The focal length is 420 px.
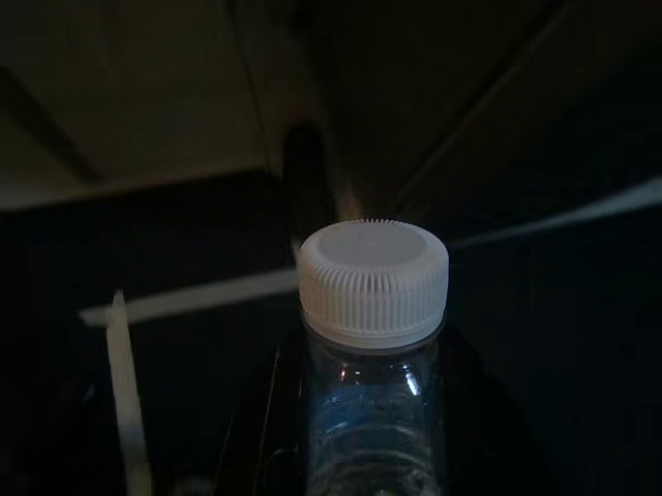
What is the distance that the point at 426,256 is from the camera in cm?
7.5

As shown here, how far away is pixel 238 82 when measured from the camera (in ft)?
2.141

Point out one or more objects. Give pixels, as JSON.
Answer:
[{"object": "clear water bottle", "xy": [372, 414]}]

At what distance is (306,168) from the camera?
2.075ft

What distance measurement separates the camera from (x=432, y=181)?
37.1 centimetres

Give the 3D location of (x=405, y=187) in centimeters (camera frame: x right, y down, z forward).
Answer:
(7.5, -5.5, 41.9)

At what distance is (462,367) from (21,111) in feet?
1.748

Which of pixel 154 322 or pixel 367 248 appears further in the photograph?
pixel 154 322

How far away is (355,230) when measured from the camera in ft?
0.284

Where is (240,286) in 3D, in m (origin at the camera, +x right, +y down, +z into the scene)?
(-0.127, 0.063, 0.584)

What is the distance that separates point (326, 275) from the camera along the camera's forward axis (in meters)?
0.072

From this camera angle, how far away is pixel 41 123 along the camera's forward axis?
466 mm

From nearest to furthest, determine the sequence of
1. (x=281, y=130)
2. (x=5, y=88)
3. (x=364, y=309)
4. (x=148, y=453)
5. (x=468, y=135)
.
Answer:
(x=364, y=309), (x=468, y=135), (x=5, y=88), (x=148, y=453), (x=281, y=130)

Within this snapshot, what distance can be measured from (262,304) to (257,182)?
0.182 metres

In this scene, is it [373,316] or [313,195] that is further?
[313,195]

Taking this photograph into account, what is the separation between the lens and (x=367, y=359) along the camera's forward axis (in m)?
0.076

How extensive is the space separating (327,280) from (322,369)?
0.065 feet
